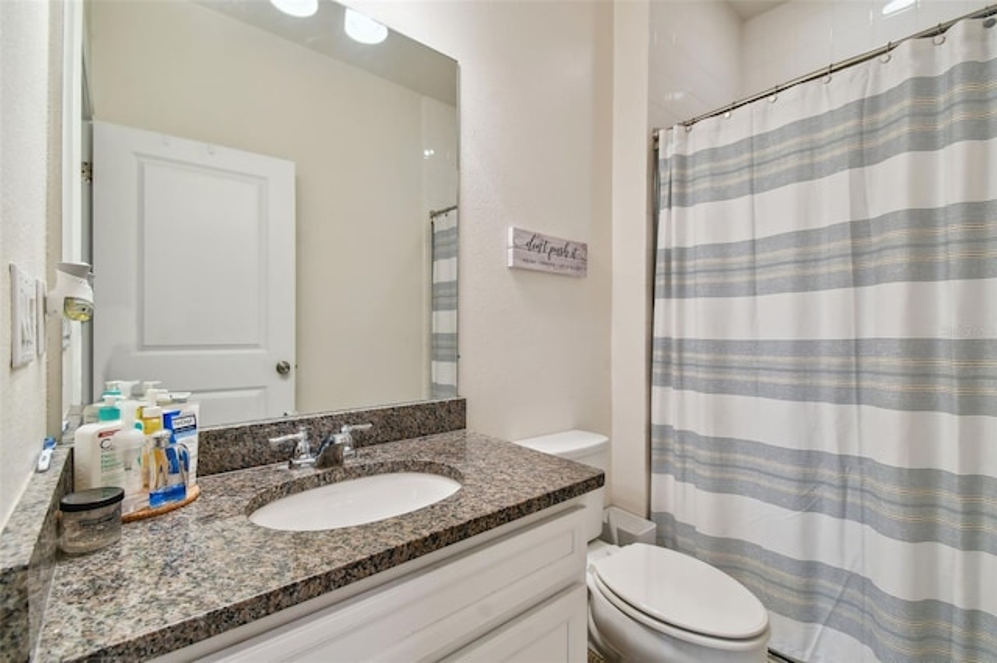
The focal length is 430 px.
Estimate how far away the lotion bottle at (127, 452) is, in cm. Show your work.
Opposite edges: (128, 404), (131, 513)
Real size ~ 17.9 cm
Size in the image = sqrt((131 - 128)**2 + (513 - 404)**2) = 109 px
Depth = focal length * real size / size in the image = 430 * 17.9 / 109 = 70.6 cm
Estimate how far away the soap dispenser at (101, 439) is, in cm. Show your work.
Opposite edges: (101, 403), (100, 487)
Real size ~ 13.2 cm
Size in the image = sqrt((101 - 100)**2 + (487 - 403)**2) = 84 px
Depth = focal length * real size / size in the image = 430 * 13.2 / 84 = 67.6 cm
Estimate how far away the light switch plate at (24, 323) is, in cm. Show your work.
Opposite edges: (16, 264), (18, 369)
Real size ~ 12.8 cm
Size in the image = sqrt((18 - 16)**2 + (369 - 264)**2) = 105 px
Depth = focal length * real size / size in the image = 430 * 12.8 / 105 = 52.4 cm
